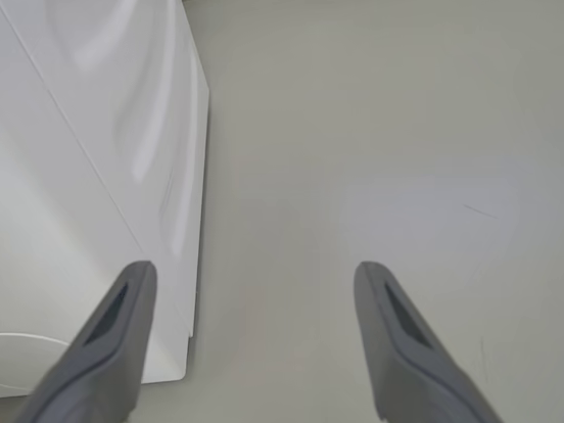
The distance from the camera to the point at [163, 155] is 42.4 cm.
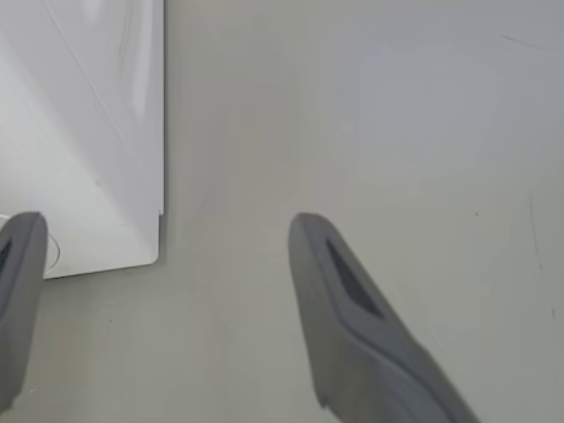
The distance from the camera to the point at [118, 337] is 41.4 cm.
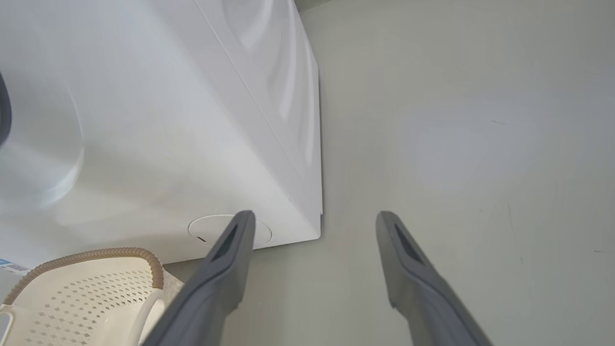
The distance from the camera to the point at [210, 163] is 28.0 cm.
